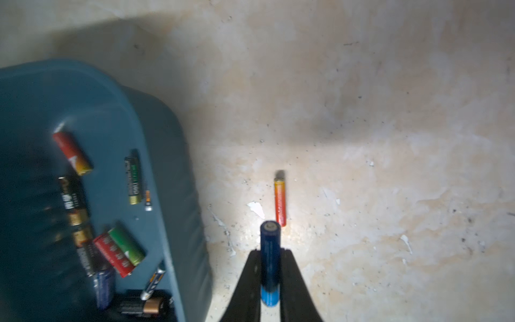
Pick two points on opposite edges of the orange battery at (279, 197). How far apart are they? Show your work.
Real size ≈ 4.3 cm
Endpoints: (279, 178), (281, 226)
Apparent size = √((281 - 279)² + (226 - 178)²) = 48 px
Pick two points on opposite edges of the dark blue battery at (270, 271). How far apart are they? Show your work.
Real size ≈ 4.2 cm
Endpoints: (270, 220), (270, 306)
Apparent size = 306 - 220 = 86 px
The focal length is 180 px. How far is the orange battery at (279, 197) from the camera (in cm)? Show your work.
Depth = focal length · real size / apparent size = 180 · 4.3 / 48 = 16.1 cm
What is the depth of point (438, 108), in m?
0.150
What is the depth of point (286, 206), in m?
0.173
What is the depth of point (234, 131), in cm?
16.8
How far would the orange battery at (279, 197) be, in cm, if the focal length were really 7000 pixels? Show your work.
Depth = focal length · real size / apparent size = 7000 · 4.3 / 48 = 627.1 cm
